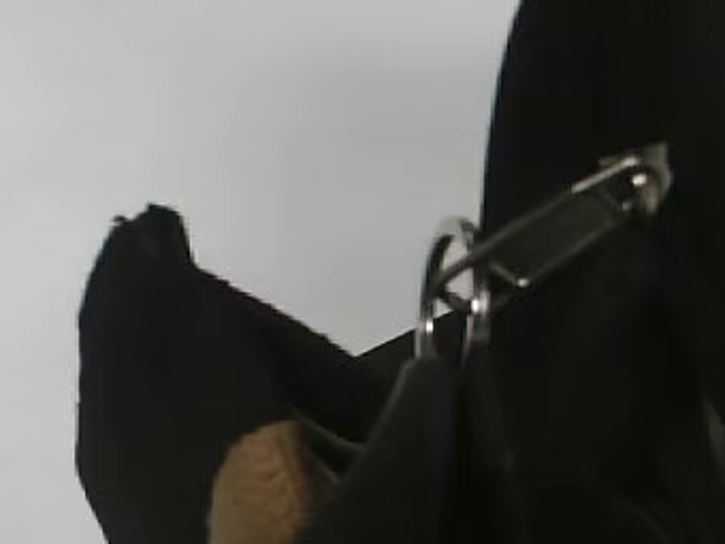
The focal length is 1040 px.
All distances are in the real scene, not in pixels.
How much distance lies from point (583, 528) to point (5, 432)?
0.255 meters

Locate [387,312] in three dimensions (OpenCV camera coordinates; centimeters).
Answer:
(0.8, 1.3, 32.5)

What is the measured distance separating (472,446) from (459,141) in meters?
0.250

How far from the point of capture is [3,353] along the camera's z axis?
31.8 centimetres

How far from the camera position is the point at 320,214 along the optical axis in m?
0.338

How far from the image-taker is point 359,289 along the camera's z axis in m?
0.328

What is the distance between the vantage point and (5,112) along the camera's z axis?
0.351m

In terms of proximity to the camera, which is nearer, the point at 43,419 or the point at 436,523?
the point at 436,523

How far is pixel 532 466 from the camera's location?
0.092m

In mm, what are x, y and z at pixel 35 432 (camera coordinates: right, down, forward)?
(-91, 44, 309)

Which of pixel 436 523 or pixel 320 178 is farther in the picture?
pixel 320 178

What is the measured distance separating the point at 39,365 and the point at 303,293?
3.06 inches

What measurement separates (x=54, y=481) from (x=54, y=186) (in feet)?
0.303

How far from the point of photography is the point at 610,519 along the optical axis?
8.4 cm

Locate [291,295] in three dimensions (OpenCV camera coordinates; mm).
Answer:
(-22, 7, 327)

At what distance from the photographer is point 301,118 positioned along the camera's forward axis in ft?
1.155

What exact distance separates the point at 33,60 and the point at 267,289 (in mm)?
113

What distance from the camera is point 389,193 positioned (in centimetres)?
34.2

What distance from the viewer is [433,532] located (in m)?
0.084

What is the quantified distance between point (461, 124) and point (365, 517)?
277mm

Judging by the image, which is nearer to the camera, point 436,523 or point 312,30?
point 436,523
